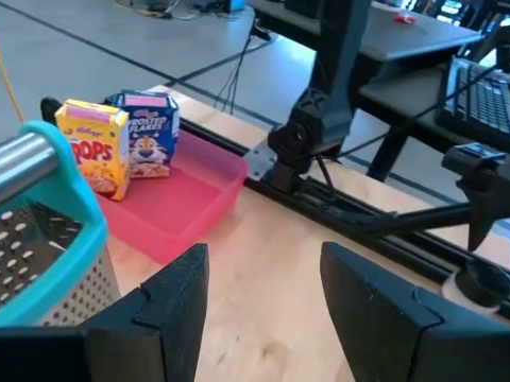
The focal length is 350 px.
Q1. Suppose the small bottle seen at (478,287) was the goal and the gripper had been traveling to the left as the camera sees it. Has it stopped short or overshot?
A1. overshot

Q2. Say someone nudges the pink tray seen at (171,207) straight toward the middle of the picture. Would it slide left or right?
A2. right

